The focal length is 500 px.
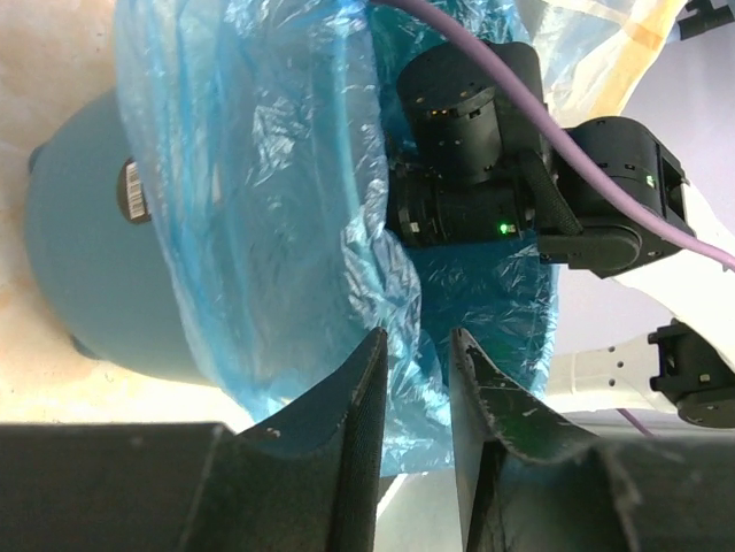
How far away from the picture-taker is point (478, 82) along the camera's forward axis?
228mm

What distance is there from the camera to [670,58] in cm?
63.5

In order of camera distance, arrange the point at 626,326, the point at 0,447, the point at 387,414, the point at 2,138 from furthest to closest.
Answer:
the point at 626,326, the point at 2,138, the point at 387,414, the point at 0,447

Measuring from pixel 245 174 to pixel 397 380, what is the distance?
80 mm

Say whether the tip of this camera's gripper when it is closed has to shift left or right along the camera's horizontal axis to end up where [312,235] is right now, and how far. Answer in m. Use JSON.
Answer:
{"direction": "left", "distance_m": 0.031}

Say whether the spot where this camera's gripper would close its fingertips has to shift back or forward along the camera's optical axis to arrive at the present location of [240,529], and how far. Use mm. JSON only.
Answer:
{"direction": "back", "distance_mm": 105}

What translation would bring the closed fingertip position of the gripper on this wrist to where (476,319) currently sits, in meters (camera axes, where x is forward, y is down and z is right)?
(0.180, 0.010, 0.058)

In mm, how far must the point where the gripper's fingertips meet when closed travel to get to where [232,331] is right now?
60

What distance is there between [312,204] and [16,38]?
0.308m

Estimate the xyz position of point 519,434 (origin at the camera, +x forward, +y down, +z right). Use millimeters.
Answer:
(74, 24, 23)

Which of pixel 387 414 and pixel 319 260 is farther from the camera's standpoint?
pixel 387 414

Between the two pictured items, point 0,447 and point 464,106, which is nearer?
point 0,447

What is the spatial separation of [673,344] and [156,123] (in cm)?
43.9

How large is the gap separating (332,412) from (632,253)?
0.223 m

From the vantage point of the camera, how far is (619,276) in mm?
284

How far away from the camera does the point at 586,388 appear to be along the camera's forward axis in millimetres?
472

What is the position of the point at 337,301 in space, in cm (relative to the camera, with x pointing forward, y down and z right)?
(15.1, 0.8, -0.9)

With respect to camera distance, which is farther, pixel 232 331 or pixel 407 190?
pixel 407 190

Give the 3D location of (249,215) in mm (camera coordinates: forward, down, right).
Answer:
(154, -18, -35)

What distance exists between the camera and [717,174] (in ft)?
2.141

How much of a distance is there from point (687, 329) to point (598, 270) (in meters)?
0.206

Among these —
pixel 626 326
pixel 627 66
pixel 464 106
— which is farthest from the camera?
pixel 626 326

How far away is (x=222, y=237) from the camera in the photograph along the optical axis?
0.518ft

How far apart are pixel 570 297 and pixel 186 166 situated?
0.778 meters

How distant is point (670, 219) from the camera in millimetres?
248

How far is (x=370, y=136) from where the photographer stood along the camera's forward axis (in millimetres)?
143

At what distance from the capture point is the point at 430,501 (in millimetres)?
705
